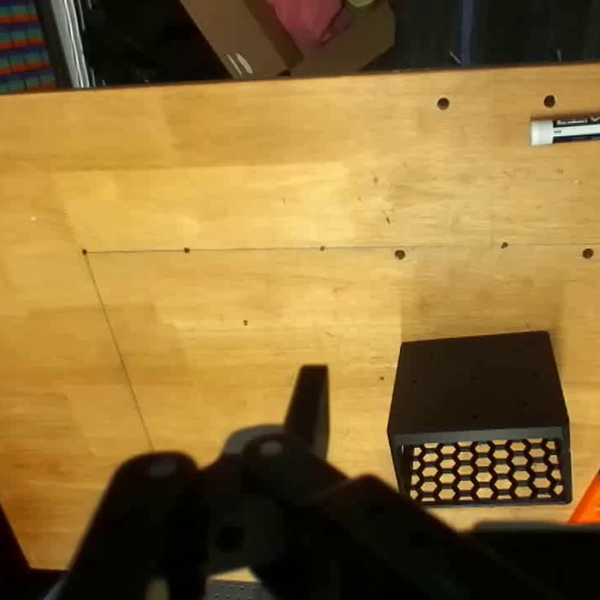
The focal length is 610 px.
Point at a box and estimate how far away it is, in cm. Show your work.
Location: (479, 387)
Endpoints: (388, 424), (568, 417)
Span in pixels = sqrt((568 - 388)^2 + (424 - 417)^2) = 180 px
Actual span: about 13.4 cm
Distance from the camera = focal length * actual span / span in pixels = 610 * 13.4 / 180 = 45.4 cm
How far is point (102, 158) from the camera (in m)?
0.535
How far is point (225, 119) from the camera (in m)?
0.503
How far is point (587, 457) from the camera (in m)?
0.623
